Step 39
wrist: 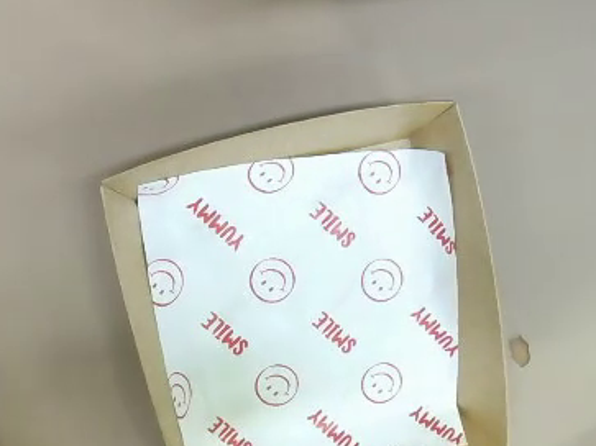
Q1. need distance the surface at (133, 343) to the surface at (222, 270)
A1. 0.046 metres

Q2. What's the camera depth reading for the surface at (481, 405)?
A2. 0.236 metres

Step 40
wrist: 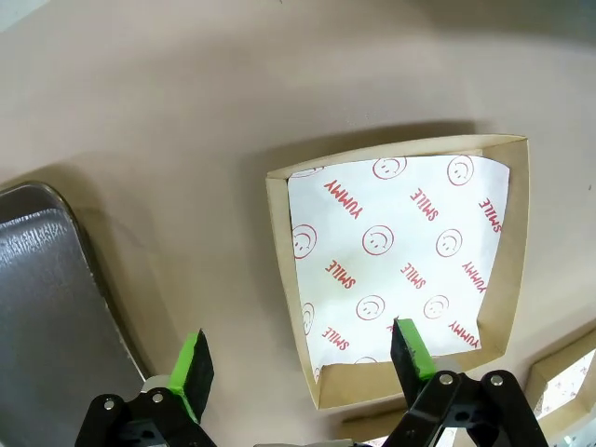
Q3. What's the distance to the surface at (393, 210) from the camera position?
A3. 0.175 metres

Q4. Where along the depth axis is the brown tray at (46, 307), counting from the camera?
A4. 0.181 metres

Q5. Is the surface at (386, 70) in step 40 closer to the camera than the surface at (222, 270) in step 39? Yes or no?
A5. Yes

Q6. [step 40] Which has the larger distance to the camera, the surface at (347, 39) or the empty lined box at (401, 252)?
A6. The empty lined box at (401, 252)

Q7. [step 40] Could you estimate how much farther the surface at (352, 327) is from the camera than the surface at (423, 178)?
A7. 0.029 metres

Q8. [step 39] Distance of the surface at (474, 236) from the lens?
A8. 0.226 metres

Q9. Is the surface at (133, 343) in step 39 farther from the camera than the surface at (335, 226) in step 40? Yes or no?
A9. Yes

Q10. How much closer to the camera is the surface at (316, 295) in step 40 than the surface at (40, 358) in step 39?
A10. 0.029 metres

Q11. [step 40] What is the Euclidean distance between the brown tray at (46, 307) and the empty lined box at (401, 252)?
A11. 0.233 metres

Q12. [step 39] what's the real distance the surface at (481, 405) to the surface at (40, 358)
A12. 0.185 metres

